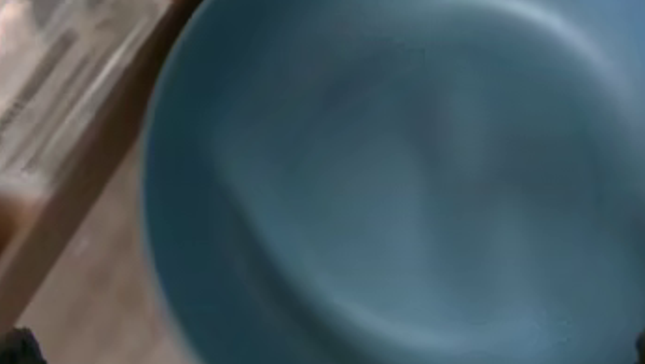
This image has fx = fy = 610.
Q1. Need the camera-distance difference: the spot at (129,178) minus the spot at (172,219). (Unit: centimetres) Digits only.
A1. 5.0

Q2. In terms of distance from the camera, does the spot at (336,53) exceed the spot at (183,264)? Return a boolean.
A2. True

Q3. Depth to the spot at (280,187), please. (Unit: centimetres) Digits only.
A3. 24.7

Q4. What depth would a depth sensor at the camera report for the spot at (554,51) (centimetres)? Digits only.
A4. 23.2

